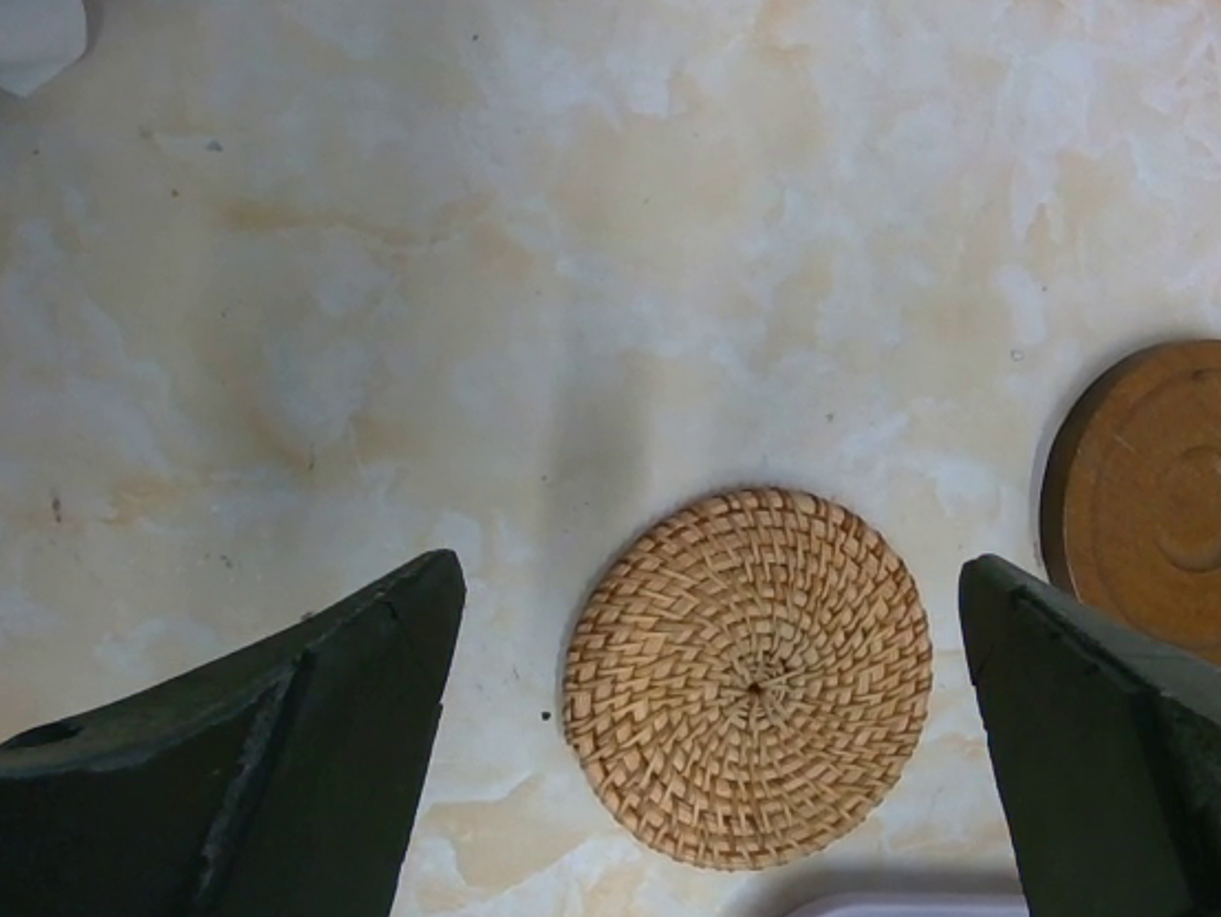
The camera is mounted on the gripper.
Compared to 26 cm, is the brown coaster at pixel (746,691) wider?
Nope
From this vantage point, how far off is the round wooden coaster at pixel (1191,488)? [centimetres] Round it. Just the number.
27
